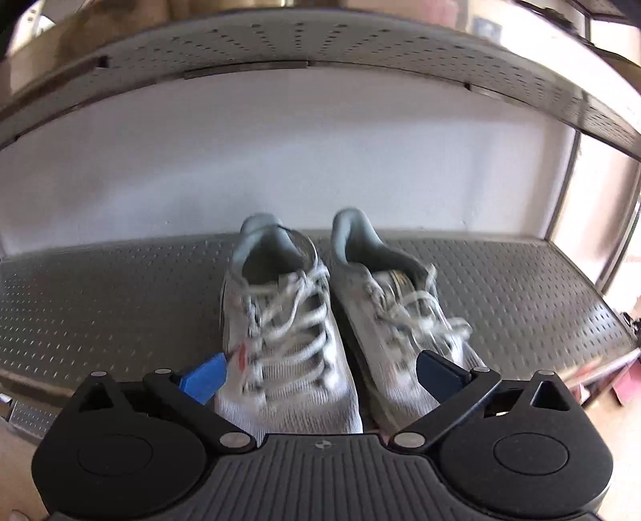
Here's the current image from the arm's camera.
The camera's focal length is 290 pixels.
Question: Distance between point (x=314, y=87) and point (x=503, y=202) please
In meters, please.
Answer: ~0.354 m

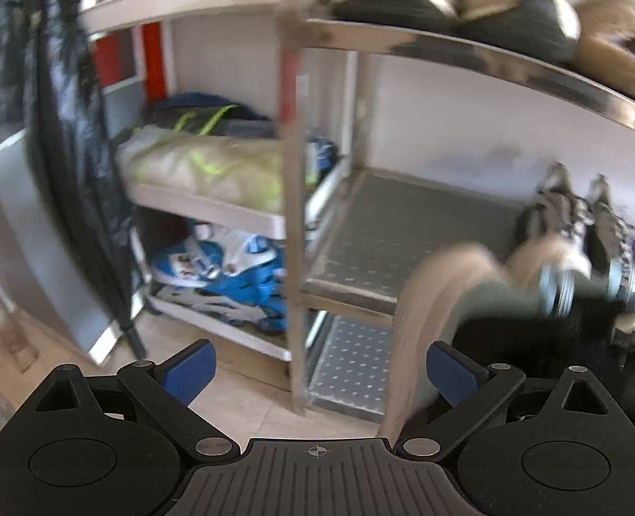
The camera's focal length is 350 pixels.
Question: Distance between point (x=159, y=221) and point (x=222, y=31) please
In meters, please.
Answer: ~0.365 m

